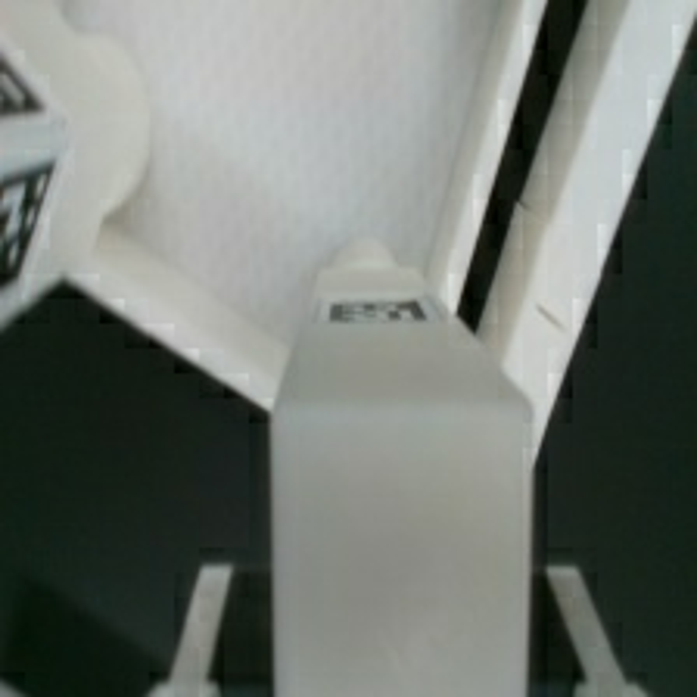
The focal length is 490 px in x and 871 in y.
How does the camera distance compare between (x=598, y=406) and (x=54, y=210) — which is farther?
(x=598, y=406)

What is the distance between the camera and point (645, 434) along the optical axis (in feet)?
0.682

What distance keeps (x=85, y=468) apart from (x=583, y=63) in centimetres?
21.0

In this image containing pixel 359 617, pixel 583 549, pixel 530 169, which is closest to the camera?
pixel 359 617

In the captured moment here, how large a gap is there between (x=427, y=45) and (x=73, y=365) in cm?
15.5

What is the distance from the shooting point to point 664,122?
0.187 m

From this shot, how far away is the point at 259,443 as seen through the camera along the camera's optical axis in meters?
0.205

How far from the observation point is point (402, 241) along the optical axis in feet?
0.630

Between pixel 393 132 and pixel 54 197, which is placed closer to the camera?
pixel 54 197

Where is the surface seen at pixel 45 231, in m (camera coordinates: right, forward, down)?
(-0.081, 0.129, -0.016)

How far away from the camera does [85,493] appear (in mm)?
206

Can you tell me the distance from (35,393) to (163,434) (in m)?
0.050

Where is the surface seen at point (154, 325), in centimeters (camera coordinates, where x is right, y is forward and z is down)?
(-6.7, 16.7, -0.3)

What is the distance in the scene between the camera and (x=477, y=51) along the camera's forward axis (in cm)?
18.1

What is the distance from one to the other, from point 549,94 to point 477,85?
0.090ft

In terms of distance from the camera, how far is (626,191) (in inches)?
6.25

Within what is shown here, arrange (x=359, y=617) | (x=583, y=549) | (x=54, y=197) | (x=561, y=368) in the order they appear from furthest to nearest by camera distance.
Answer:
(x=583, y=549), (x=561, y=368), (x=54, y=197), (x=359, y=617)

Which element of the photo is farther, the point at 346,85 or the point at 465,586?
the point at 346,85

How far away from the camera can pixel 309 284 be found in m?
0.194

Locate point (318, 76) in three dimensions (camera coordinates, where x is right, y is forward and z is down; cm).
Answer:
(-1.3, 18.1, -5.5)

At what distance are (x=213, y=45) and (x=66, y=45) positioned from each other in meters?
0.053

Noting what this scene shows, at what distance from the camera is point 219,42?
0.178m
